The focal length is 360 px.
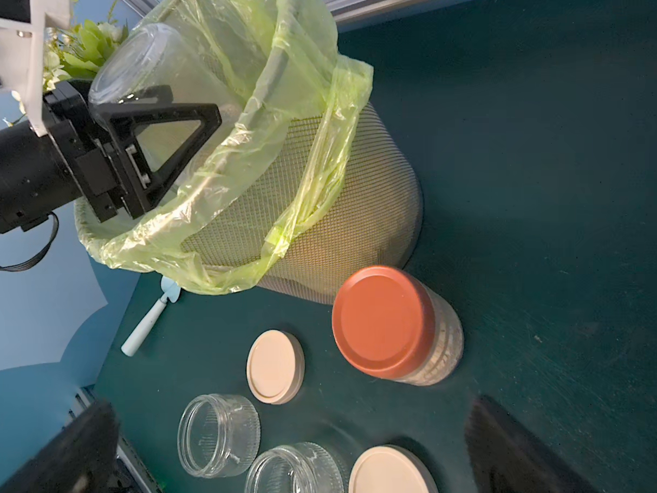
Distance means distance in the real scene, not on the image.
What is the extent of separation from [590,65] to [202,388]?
1.954 feet

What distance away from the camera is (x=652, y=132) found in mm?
347

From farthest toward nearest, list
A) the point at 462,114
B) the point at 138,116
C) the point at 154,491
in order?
1. the point at 154,491
2. the point at 462,114
3. the point at 138,116

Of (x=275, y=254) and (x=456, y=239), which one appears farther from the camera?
(x=456, y=239)

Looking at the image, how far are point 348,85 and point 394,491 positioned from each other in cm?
32.8

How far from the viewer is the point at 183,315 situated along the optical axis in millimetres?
611

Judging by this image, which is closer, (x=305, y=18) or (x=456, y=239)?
(x=305, y=18)

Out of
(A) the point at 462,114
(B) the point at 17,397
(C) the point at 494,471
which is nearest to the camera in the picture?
(C) the point at 494,471

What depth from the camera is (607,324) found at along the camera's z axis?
1.066ft

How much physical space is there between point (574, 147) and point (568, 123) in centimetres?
2.6

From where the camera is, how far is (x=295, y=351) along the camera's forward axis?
45.6 cm

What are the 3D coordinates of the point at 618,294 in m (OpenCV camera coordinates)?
(0.227, 0.034, 0.327)

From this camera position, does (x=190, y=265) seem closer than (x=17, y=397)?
Yes

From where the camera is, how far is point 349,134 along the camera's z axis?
228mm

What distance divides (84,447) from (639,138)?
0.441 metres

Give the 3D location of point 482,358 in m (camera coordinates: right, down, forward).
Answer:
(0.136, 0.093, 0.363)

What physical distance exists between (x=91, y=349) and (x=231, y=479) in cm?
46.4

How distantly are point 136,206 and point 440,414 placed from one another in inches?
12.46

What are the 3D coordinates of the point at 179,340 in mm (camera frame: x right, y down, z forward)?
(-254, 145, 597)

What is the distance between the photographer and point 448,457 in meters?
0.354

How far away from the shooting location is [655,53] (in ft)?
1.187

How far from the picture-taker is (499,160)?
1.339 feet

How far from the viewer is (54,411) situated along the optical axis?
2.292 feet
